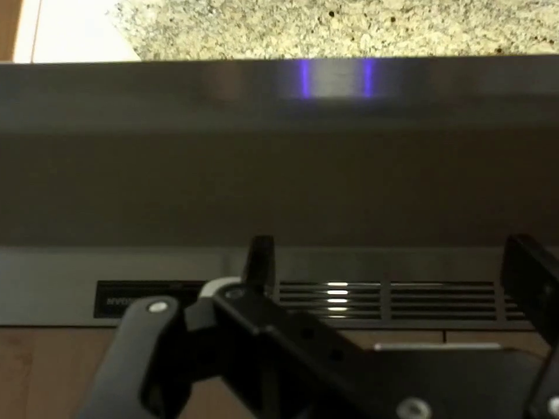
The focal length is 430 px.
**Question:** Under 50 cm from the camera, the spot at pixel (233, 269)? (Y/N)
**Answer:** Y.

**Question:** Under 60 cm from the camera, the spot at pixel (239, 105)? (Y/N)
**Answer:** Y.

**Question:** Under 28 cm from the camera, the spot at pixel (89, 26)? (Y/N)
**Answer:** N.

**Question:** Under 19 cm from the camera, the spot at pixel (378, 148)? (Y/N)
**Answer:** N.

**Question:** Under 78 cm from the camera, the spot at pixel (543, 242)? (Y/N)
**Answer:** Y.

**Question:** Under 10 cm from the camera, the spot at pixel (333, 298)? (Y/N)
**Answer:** N.

